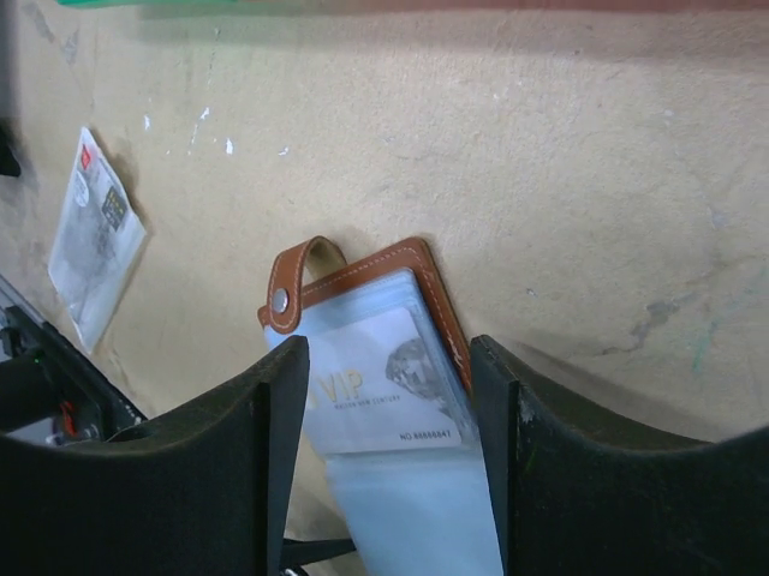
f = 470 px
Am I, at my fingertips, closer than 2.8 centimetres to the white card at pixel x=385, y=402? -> no
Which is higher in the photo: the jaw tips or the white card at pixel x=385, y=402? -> the jaw tips
